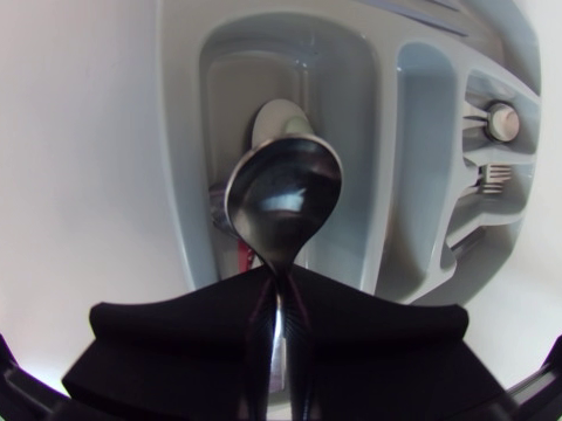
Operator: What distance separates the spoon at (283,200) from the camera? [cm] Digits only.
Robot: 7.4
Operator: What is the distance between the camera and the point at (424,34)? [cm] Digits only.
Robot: 7.4
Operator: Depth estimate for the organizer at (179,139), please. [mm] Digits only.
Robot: 63
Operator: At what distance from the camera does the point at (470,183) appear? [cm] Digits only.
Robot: 11.8
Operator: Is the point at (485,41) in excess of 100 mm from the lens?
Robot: Yes.
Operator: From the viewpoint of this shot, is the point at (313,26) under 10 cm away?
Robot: Yes.
